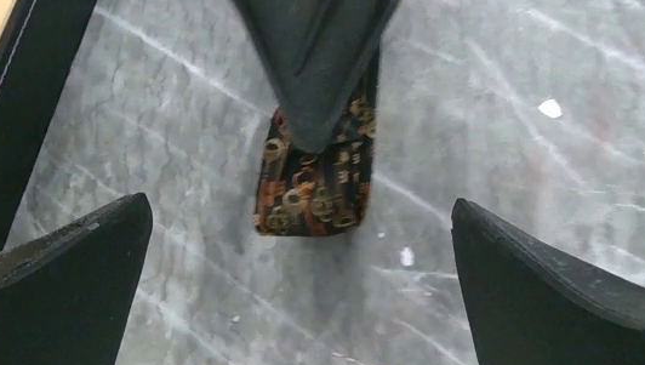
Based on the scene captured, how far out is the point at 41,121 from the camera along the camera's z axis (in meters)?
0.260

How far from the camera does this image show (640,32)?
0.274m

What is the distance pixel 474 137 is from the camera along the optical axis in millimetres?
260

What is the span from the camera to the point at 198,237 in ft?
0.816

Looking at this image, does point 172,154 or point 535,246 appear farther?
point 172,154

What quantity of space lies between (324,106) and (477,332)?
0.109 m

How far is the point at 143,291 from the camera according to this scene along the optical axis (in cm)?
24.2

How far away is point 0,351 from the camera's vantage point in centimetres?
8.2

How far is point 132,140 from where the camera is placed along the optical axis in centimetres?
26.3

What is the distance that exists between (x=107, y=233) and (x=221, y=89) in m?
0.162

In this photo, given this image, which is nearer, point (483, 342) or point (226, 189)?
point (483, 342)

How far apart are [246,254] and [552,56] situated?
0.613 feet

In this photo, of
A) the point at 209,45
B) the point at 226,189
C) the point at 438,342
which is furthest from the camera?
the point at 209,45

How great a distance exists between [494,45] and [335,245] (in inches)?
5.34

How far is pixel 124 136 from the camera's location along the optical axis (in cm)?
26.4

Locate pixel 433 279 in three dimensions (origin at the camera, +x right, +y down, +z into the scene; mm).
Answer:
(50, 44, 241)

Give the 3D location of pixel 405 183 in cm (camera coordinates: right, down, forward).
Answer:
(4.0, 0.0, 25.4)

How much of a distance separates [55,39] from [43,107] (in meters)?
0.035

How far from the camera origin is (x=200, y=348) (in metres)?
0.235

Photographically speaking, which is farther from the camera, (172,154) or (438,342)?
(172,154)

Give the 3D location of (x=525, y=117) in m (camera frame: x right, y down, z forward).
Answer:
(0.102, -0.033, 0.262)

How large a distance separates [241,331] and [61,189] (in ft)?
0.373

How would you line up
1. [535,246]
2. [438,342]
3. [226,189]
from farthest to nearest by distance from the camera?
[226,189], [438,342], [535,246]
